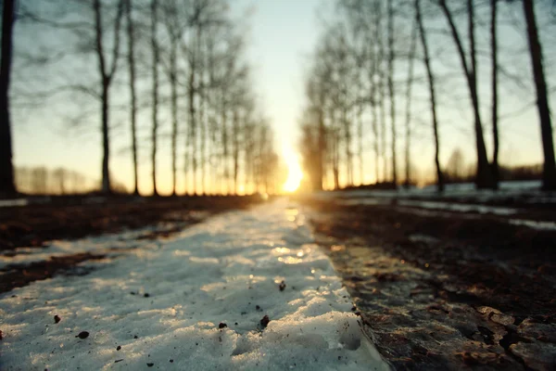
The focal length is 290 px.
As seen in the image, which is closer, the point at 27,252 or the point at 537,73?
the point at 27,252

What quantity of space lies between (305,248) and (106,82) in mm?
12267

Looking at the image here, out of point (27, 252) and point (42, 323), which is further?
point (27, 252)

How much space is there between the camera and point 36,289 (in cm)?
227

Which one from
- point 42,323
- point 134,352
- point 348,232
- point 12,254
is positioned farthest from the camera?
point 348,232

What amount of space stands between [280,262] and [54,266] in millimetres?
2247

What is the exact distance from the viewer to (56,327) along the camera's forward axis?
5.63ft

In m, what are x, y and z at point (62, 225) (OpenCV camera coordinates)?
(-3.49, 0.65, 4.73)

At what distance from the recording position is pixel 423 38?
13.5 meters

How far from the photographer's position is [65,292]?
7.48 ft

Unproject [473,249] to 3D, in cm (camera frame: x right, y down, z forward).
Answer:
(244, 79, 365)

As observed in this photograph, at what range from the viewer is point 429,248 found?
384cm

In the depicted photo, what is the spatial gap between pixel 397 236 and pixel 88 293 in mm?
4254

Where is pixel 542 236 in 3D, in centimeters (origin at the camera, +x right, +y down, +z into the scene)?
(301, 58, 332)

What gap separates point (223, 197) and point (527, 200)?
53.9 ft

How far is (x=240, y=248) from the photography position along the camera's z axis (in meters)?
3.92

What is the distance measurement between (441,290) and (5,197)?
957cm

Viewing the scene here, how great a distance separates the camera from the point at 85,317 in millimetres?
1858

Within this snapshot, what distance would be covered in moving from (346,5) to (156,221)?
19.4m

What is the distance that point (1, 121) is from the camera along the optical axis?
749 centimetres

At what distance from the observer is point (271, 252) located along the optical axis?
354 centimetres

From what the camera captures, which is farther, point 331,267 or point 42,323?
point 331,267

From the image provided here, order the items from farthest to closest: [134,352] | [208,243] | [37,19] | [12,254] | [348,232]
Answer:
1. [37,19]
2. [348,232]
3. [208,243]
4. [12,254]
5. [134,352]
